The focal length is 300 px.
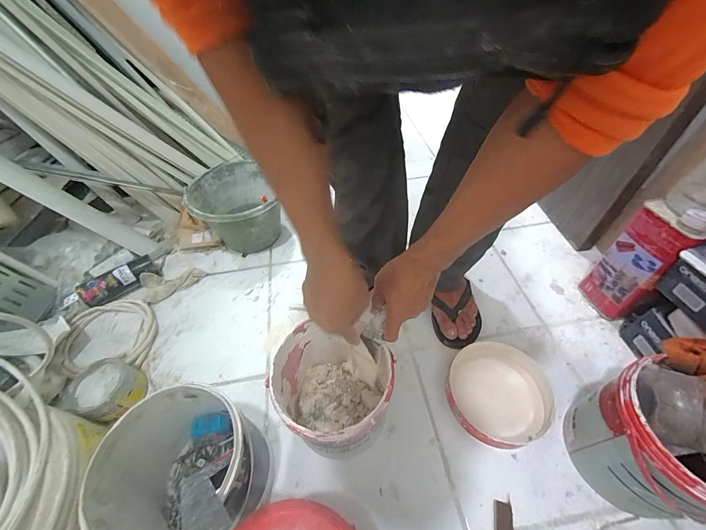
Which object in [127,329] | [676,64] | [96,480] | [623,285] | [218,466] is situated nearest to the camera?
[676,64]

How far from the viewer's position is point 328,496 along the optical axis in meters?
0.478

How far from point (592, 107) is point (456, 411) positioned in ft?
1.637

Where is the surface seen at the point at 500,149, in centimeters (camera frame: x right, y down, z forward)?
(13.7, -10.7, 27.9)

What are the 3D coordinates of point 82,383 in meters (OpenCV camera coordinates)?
(-0.498, 0.218, 0.551)

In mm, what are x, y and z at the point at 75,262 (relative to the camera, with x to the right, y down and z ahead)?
(-705, -6, 760)

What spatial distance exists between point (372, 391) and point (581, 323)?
0.486 meters

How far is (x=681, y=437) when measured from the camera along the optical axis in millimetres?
365

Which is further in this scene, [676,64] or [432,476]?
[432,476]

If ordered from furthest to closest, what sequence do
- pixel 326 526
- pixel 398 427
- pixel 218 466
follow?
pixel 398 427
pixel 218 466
pixel 326 526

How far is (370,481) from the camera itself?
0.494 metres

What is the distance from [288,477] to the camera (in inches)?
19.69

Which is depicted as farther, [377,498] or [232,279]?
[232,279]

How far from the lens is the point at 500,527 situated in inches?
17.64

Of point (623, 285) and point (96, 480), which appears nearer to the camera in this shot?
point (96, 480)

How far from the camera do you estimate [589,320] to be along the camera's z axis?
2.171 ft

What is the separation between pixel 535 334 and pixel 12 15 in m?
1.318

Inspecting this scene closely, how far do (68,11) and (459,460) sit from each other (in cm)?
131.0

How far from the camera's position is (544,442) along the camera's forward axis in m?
0.515

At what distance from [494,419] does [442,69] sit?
56.8 cm

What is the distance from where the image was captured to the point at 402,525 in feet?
1.496

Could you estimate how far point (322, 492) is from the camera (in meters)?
0.484

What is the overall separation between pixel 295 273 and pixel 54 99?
71.3 cm
